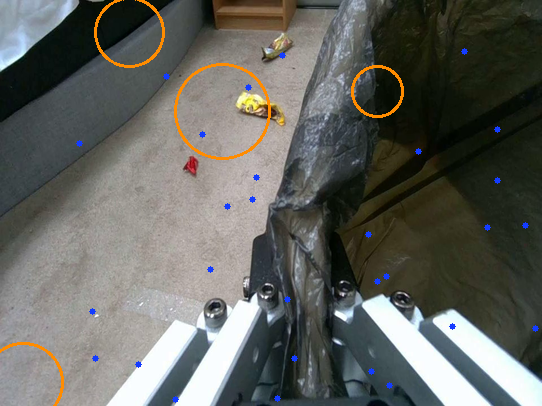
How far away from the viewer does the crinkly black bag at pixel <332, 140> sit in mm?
roughly 113 millimeters
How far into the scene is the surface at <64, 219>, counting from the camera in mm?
roughly 651 millimeters
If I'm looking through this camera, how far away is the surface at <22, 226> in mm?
roughly 646 millimeters
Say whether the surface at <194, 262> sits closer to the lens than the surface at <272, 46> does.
yes
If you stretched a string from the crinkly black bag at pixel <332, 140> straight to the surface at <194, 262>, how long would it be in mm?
roughly 498 millimeters
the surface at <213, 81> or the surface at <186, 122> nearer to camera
the surface at <186, 122>
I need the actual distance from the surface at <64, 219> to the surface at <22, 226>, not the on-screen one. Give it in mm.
roughly 99 millimeters
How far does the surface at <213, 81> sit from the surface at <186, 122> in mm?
roughly 206 millimeters
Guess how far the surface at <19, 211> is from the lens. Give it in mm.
roughly 674 millimeters
